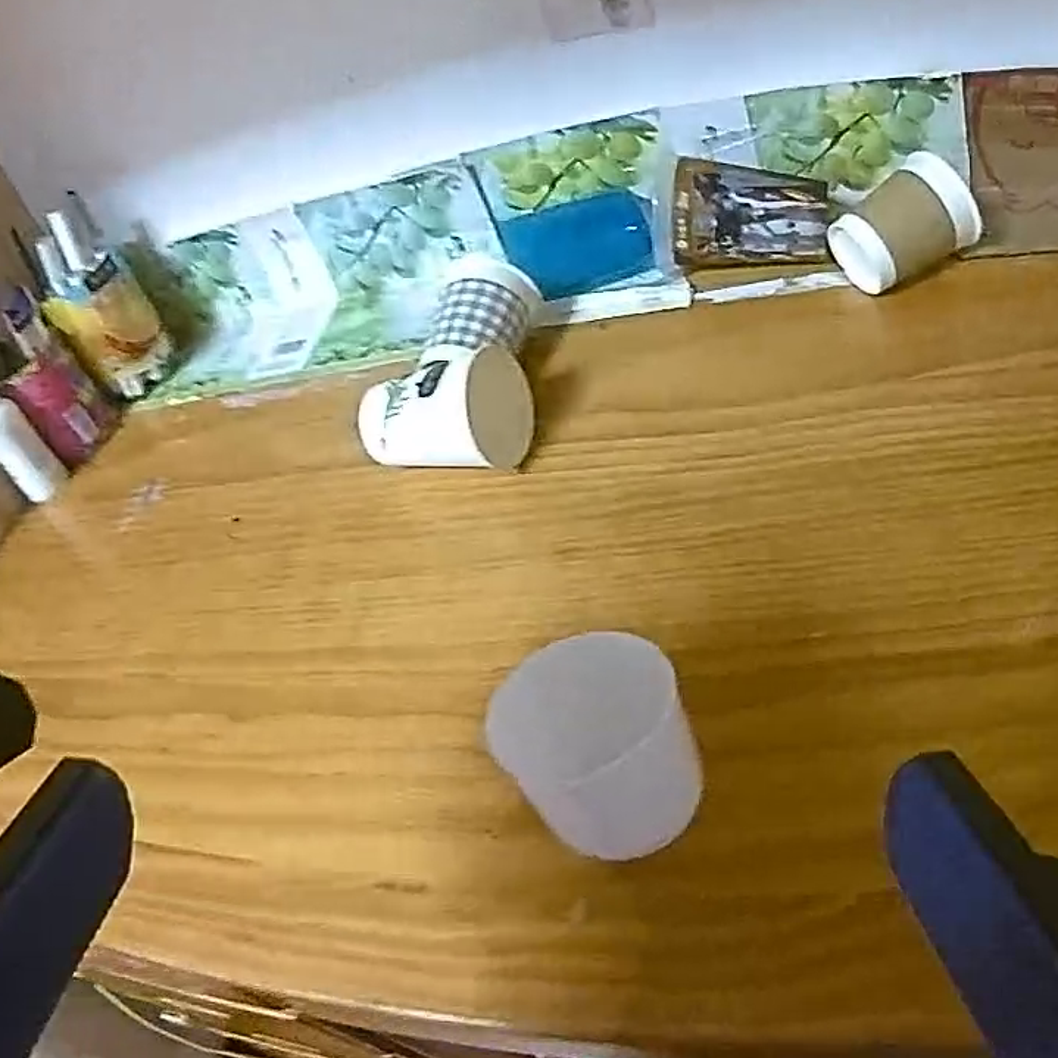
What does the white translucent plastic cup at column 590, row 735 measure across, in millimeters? About 62 millimeters.
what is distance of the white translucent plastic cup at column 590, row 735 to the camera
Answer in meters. I'd say 0.313 meters.
